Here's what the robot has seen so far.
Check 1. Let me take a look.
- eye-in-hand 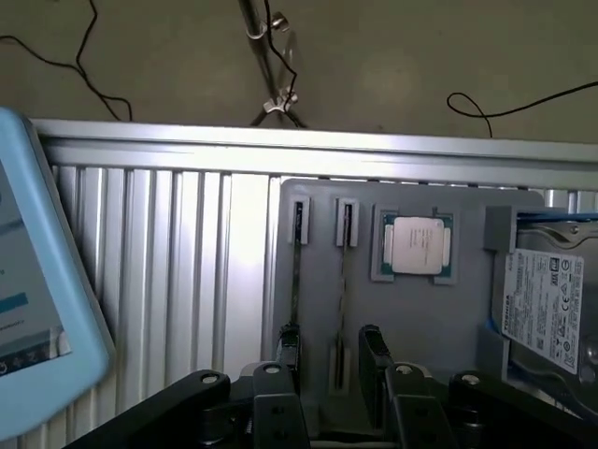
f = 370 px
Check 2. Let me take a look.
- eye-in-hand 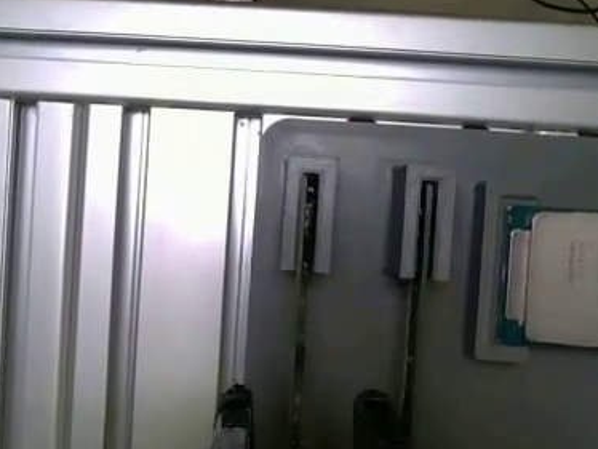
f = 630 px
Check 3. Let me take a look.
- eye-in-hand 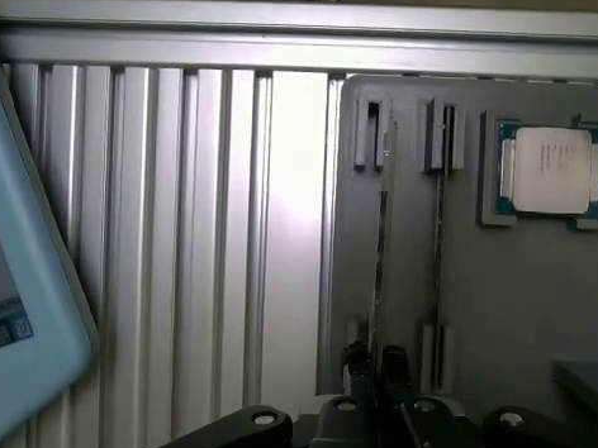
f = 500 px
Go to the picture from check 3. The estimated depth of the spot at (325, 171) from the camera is twenty-seven centimetres.
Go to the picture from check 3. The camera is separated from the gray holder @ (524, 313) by twenty-five centimetres.
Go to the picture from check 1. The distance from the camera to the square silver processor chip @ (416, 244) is twenty-seven centimetres.
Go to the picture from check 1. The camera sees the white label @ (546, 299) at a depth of twenty-one centimetres.
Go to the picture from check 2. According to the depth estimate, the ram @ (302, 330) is twenty-one centimetres from the camera.
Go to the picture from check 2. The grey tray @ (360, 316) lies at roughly twenty-one centimetres from the camera.
